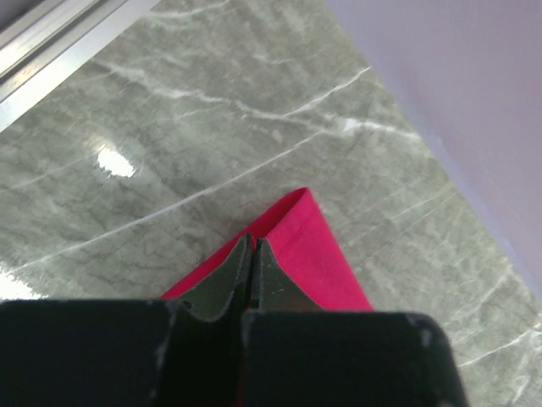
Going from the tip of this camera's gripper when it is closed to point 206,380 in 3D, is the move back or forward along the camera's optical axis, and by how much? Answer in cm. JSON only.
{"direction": "back", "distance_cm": 9.4}

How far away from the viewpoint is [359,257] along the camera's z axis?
9.53 inches

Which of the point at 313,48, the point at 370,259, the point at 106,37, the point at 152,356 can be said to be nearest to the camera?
the point at 152,356

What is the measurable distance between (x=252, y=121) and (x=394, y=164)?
0.114m

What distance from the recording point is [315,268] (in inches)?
8.84

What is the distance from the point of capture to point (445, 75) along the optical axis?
229 millimetres

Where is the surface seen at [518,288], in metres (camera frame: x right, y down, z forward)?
(0.233, 0.078, 0.307)

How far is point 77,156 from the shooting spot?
17.6 centimetres

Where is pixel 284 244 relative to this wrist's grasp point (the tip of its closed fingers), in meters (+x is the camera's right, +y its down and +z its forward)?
(0.015, 0.007, 0.063)

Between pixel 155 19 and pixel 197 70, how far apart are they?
0.035m

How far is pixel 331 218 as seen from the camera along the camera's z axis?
0.232 m

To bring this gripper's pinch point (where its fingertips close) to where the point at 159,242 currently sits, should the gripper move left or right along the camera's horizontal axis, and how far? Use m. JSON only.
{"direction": "left", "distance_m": 0.058}

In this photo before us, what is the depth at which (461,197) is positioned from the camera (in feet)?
0.901

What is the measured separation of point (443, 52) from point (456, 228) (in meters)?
0.138

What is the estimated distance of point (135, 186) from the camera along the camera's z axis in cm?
18.6

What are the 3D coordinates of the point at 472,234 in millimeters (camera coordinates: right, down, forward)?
(174, 25, 281)

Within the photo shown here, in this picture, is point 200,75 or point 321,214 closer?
point 200,75

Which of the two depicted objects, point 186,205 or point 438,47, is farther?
point 438,47

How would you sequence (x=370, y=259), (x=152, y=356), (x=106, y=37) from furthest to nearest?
1. (x=370, y=259)
2. (x=106, y=37)
3. (x=152, y=356)

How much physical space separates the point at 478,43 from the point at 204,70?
178mm

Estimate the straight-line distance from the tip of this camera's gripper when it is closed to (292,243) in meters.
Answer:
0.070

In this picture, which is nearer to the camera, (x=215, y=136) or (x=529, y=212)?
(x=215, y=136)

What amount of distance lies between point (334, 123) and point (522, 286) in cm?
24.8

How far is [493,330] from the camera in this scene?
0.298m

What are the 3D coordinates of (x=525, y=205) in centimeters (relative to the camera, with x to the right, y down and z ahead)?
(20.5, 0.0, 26.2)

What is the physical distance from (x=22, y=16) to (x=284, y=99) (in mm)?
146

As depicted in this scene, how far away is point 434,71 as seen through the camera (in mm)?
229
